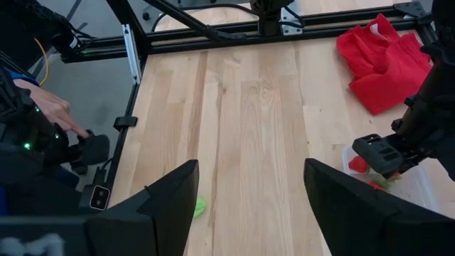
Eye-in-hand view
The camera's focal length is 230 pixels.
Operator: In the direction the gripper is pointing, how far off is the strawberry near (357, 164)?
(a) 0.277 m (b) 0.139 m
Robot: (a) 0.277 m
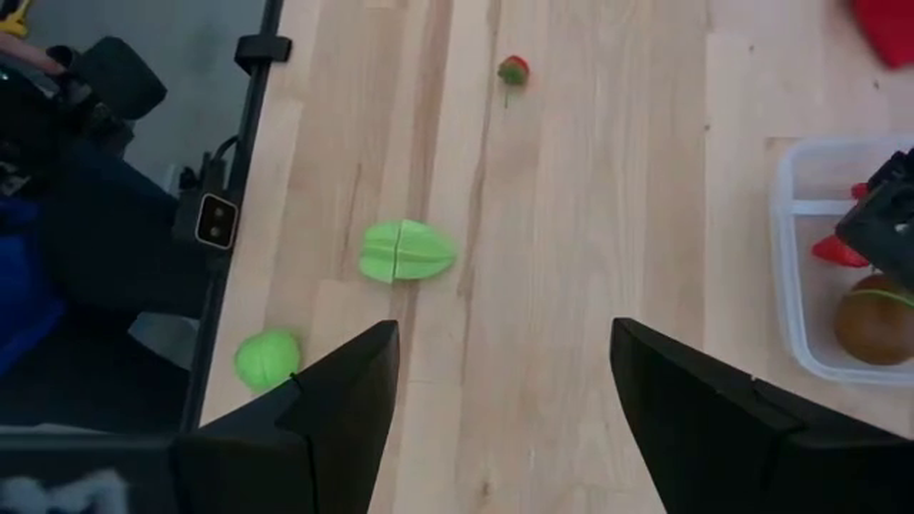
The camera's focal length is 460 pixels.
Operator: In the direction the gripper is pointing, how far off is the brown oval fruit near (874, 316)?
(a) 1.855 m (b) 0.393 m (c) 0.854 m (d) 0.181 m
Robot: (d) 0.181 m
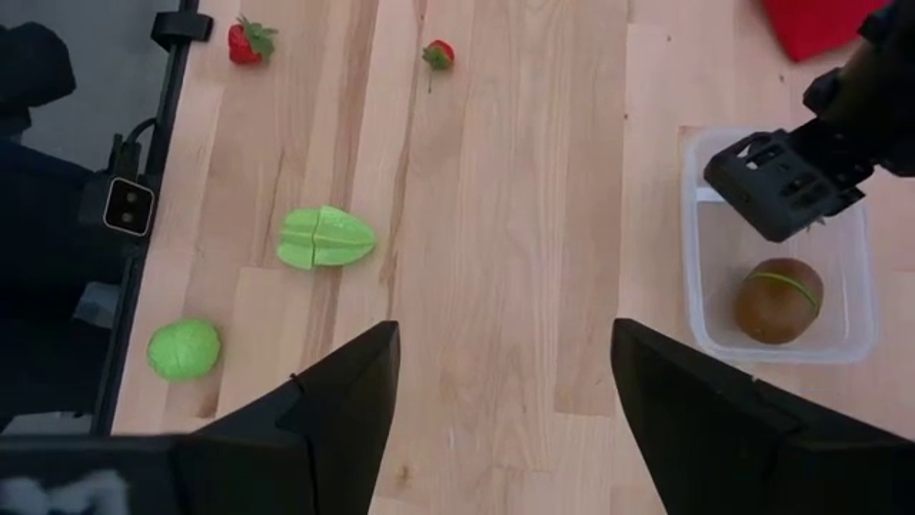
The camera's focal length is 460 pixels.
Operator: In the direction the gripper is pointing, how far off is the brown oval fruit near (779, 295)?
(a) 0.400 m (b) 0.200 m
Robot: (b) 0.200 m
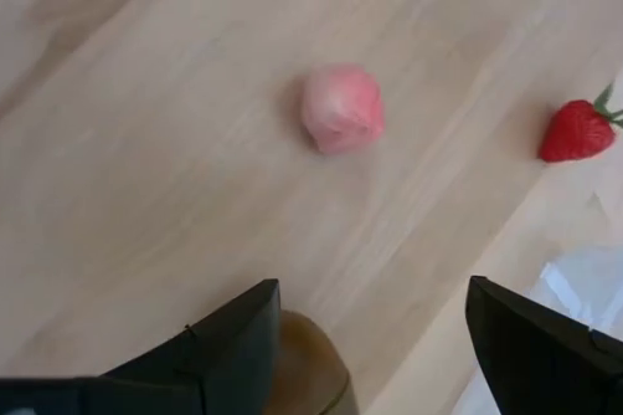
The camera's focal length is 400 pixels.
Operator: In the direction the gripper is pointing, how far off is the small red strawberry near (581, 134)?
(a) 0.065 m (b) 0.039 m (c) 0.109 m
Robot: (c) 0.109 m
